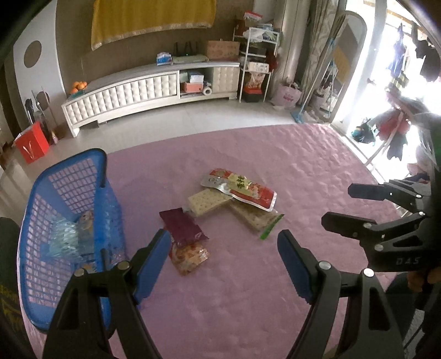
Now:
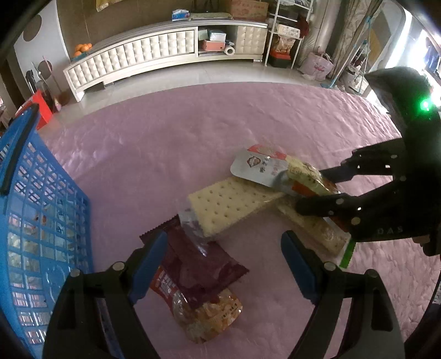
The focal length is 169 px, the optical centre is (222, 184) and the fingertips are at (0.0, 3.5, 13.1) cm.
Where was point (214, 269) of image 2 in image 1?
[195, 233]
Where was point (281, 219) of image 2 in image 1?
[231, 211]
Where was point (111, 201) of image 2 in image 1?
[136, 203]
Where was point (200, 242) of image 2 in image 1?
[194, 219]
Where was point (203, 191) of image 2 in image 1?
[195, 196]
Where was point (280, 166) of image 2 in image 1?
[224, 181]
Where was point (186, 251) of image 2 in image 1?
[184, 223]
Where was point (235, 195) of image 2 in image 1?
[210, 197]
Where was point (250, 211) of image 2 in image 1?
[217, 205]
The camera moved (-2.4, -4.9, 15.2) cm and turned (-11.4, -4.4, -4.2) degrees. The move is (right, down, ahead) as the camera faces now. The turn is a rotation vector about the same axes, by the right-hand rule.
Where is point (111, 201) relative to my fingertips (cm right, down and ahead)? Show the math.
In image 1: (136, 203)
Lens distortion: too large to triangulate
Estimated depth ~ 15.3 cm
Right of the camera ~ -11.9 cm
Down from the camera ~ 1.8 cm
Offset = (right, down, depth) - fingertips = (-11.9, 1.8, 15.3) - (0.0, 3.5, 13.1) = (-11.9, -1.7, 2.2) cm
Between the fingers? no
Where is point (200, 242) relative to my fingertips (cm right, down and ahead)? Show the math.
In image 1: (194, 219)
Lens distortion: small
Corrected for the turn = (194, 219) rotated by (11.4, 4.4, 4.2) degrees = (206, 183)
Shift in y = 183 - 242 = -59 px
Pixels from centre = 183 - 184 = -1 px
Depth = (focal length * move down - pixels from centre * move ahead) / shift = (169 * (-4.9) - (-1) * 15.2) / (-59) = (-828.1 - (-15.2)) / (-59) = -812.9 / (-59) = 13.8 cm
Right of the camera ~ -1.9 cm
Down from the camera ~ 5.0 cm
Offset = (right, down, depth) - fingertips = (-1.9, 5.0, 13.8) - (0.0, 3.5, 13.1) = (-1.9, 1.5, 0.7) cm
Between the fingers? maybe
